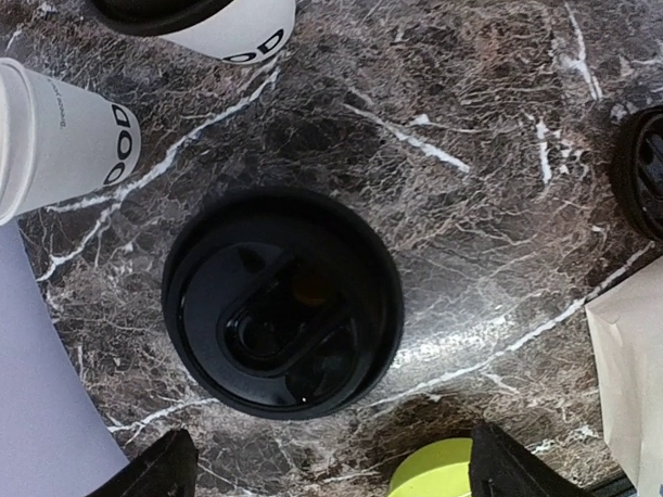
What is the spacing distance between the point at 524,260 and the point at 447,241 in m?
0.055

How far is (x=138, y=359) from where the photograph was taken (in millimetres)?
269

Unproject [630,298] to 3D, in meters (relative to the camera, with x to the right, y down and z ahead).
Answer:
(0.196, 0.032, 0.187)

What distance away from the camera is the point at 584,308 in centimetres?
22.1

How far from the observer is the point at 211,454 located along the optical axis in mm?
282

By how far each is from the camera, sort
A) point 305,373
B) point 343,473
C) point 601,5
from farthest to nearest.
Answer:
point 343,473, point 601,5, point 305,373

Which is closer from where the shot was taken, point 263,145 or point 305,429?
point 263,145

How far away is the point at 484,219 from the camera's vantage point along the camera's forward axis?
21.8cm

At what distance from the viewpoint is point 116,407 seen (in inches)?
11.26

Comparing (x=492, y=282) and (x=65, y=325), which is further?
(x=65, y=325)

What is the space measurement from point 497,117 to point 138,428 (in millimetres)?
385

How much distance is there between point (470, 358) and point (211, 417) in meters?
0.207

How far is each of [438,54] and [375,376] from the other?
0.186 metres

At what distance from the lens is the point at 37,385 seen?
27.5cm

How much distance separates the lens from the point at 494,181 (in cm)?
21.3

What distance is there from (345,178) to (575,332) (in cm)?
19.7

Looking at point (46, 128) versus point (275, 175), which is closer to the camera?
point (46, 128)

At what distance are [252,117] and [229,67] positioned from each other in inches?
1.52

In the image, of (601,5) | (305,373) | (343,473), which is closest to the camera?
(305,373)

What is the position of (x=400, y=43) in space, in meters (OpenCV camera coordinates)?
(0.043, -0.125, 0.202)

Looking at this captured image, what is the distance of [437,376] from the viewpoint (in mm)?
243

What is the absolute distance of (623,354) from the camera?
0.181 metres

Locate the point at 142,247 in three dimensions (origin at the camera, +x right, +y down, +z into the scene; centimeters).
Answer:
(-13.7, -0.1, 24.8)
